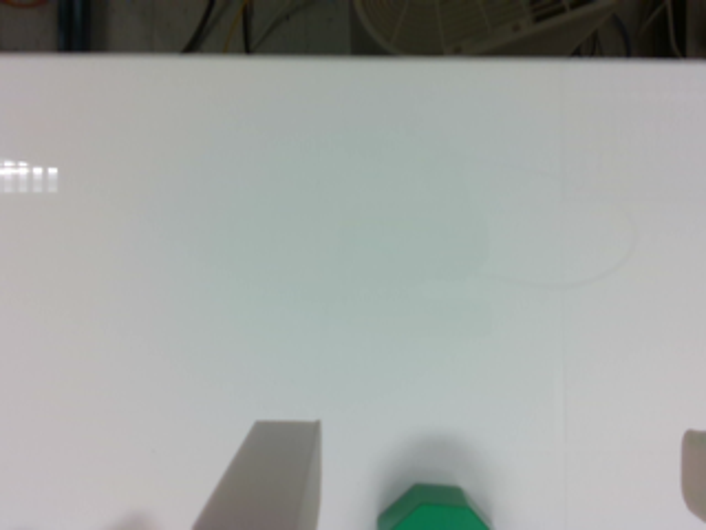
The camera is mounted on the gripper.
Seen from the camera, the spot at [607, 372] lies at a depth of 13.9 inches.
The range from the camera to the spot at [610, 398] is 13.9 inches.
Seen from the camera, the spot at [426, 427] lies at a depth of 13.9 inches.
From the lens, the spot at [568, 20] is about 34.4 inches away.
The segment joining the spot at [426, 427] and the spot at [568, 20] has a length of 27.3 inches.
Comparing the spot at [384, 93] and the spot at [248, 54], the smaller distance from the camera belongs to the spot at [384, 93].
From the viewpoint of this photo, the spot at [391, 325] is 13.9 inches away.
